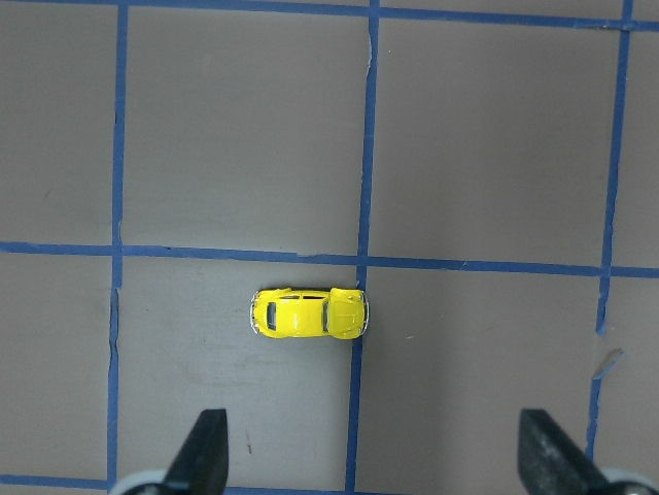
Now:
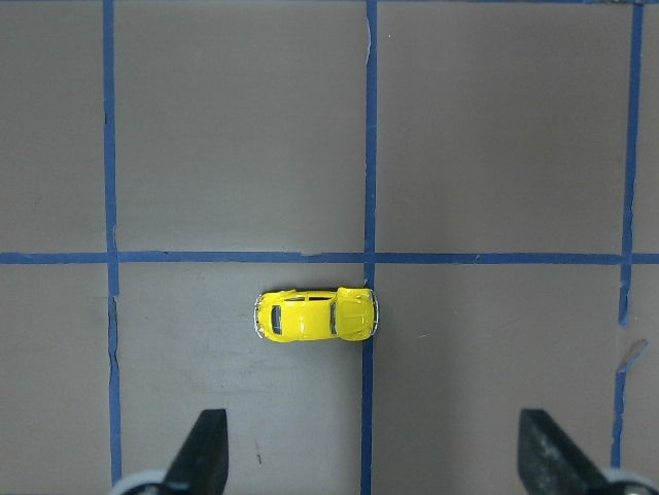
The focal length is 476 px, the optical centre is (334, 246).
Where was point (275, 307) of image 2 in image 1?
[270, 304]
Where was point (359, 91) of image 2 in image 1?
[359, 102]
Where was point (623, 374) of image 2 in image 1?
[598, 381]
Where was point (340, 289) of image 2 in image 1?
[333, 289]
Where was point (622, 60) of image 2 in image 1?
[608, 83]
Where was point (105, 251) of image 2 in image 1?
[110, 244]
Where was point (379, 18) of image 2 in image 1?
[380, 33]
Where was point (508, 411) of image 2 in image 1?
[488, 412]
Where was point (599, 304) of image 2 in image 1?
[578, 313]
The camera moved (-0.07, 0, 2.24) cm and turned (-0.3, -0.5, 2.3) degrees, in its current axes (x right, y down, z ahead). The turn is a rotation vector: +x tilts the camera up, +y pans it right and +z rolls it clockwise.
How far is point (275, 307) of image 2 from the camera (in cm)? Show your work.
In image 1: (270, 304)
Lens distortion: small
With the camera's turn undone = (270, 304) rotated by (0.3, 0.5, -2.3) degrees = (277, 304)
Parallax in y = 304 - 307 = -3 px, too small to triangulate
Estimated depth ~ 42.1 cm
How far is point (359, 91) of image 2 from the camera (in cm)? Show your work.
In image 1: (359, 102)
Lens distortion: small
With the camera's turn undone = (359, 102) rotated by (0.3, 0.5, -2.3) degrees = (357, 98)
Parallax in y = 98 - 91 = 7 px, too small to triangulate
Estimated depth ~ 43.9 cm
